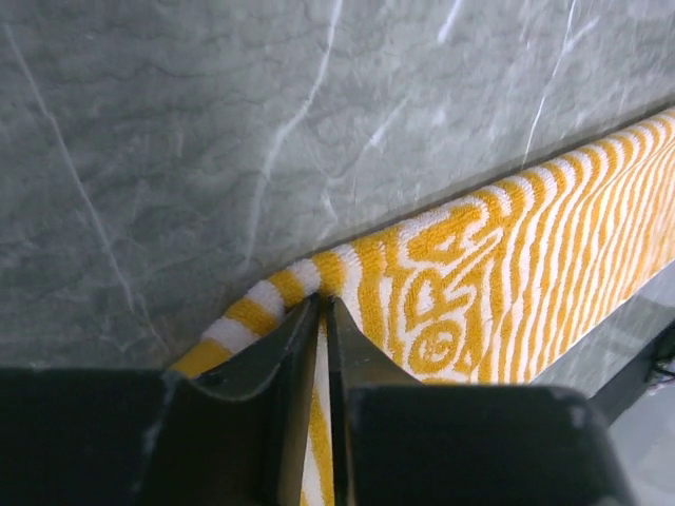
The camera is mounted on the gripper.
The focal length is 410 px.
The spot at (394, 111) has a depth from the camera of 5.7 inches.
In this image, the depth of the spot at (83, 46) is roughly 3.5 inches.
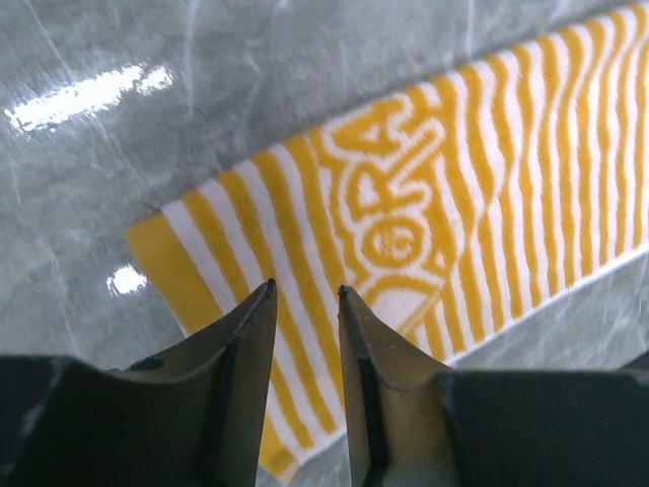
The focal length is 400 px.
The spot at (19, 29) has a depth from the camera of 5.5 inches.
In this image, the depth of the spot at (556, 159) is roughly 9.3 inches.
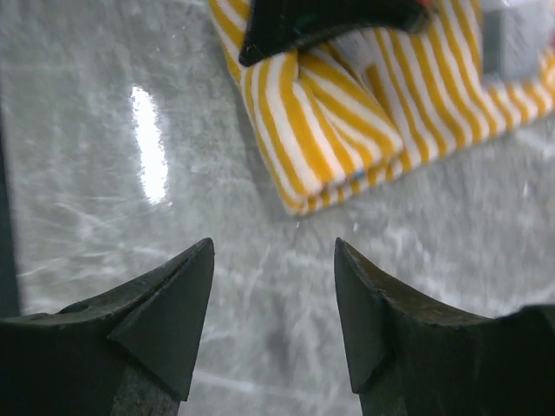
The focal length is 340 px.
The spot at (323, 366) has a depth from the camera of 10.6 inches.
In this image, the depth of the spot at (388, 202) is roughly 11.0 inches.
